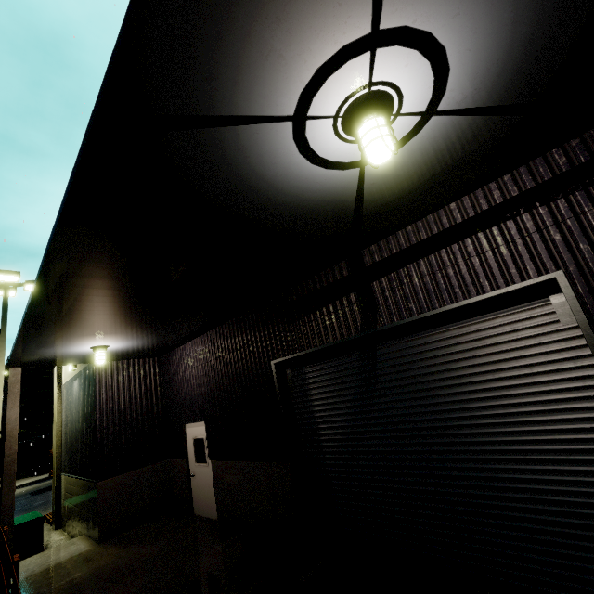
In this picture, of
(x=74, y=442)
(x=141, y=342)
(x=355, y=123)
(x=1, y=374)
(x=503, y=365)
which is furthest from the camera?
(x=1, y=374)

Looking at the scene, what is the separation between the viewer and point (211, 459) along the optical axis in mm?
7945

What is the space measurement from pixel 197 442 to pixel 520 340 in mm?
8576

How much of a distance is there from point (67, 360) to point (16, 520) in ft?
19.9

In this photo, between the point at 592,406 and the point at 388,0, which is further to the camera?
the point at 592,406

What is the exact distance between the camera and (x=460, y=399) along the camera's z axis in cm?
420

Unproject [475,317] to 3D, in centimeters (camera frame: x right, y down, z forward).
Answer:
(249, 29, 414)

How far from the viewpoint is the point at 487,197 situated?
3.86 meters

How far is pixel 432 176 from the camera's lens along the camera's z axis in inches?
135

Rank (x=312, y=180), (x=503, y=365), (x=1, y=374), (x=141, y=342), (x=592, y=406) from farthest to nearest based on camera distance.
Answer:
(x=1, y=374)
(x=141, y=342)
(x=503, y=365)
(x=592, y=406)
(x=312, y=180)

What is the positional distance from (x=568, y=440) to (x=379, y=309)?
2.70 meters

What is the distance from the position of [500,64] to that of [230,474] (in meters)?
8.65

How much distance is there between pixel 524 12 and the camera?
1896 mm

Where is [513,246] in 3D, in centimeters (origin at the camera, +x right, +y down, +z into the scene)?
(266, -62, 364)

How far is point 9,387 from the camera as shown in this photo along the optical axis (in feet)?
25.0

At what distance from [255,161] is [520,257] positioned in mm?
3290

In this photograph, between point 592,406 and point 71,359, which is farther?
point 71,359

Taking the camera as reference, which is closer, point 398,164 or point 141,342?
point 398,164

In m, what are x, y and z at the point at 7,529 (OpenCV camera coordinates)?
(-6.00, 4.83, 6.17)

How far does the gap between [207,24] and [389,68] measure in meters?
1.22

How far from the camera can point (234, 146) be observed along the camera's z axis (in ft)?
7.95

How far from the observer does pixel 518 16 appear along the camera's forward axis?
1910 mm

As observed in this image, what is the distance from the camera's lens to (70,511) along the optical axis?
413 inches
